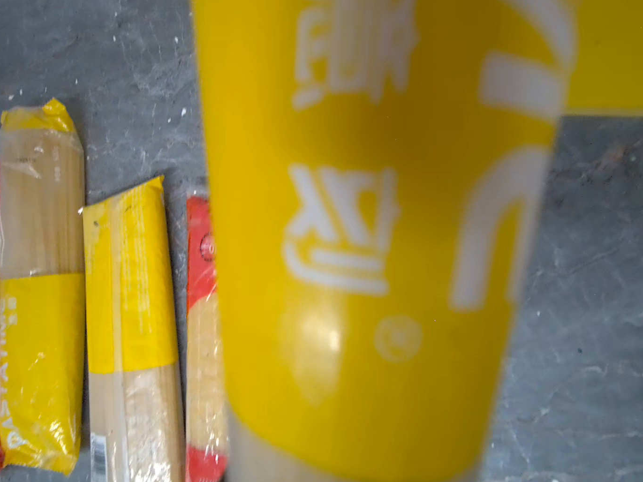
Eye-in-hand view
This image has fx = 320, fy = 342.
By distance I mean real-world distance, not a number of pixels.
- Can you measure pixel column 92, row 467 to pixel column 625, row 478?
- 39.7 cm
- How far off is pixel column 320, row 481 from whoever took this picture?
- 6.7 cm
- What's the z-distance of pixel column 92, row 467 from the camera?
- 27.0 cm
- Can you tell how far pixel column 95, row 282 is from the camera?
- 27.9 cm
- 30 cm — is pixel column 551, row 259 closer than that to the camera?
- yes
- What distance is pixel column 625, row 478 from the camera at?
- 20.9 cm
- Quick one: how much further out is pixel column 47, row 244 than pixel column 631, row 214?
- 7.7 cm
